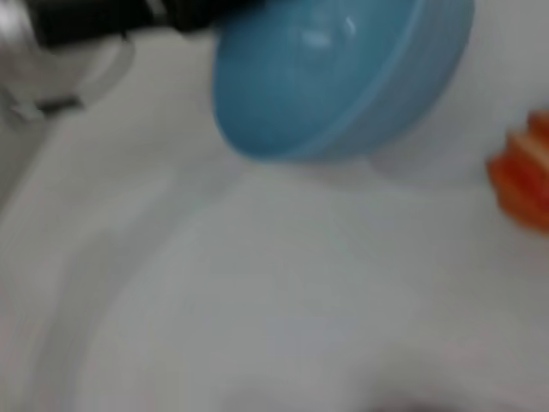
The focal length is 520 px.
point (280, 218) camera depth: 39.5cm.
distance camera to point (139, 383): 42.0cm.
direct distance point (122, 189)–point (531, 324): 41.8cm.
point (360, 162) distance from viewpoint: 37.1cm.
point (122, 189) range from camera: 55.1cm.
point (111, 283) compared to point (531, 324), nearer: Point (531, 324).
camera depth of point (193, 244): 44.5cm.
